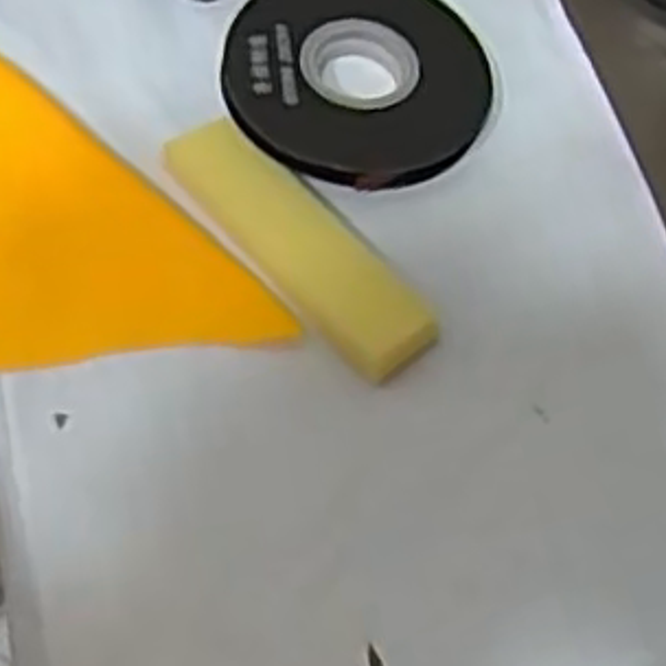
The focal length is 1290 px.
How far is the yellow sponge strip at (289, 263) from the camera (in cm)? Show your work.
Edges: (185, 133), (413, 362)
Physical span ≈ 11.9 cm
Span in the image = sqrt((413 - 185)^2 + (362 - 133)^2) = 323 px
Distance from the camera = focal length * physical span / span in the image = 1290 * 11.9 / 323 = 47.5 cm
